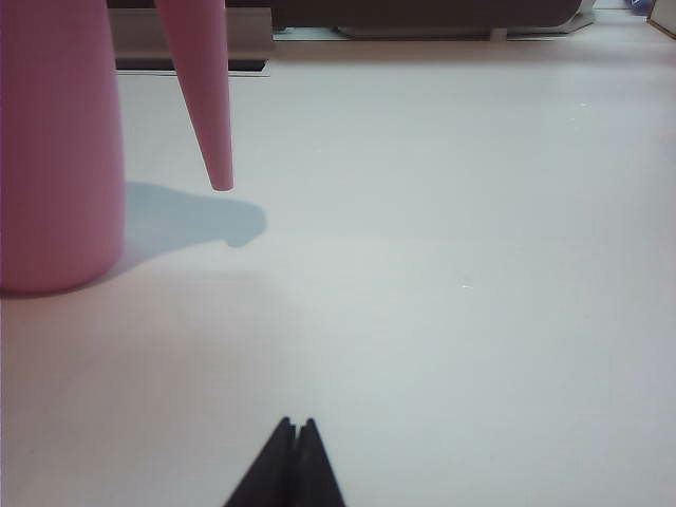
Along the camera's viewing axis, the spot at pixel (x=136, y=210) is 37cm out.
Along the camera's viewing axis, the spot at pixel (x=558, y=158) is 43cm out.
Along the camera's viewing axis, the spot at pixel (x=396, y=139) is 46cm out.
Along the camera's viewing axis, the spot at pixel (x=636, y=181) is 40cm out.
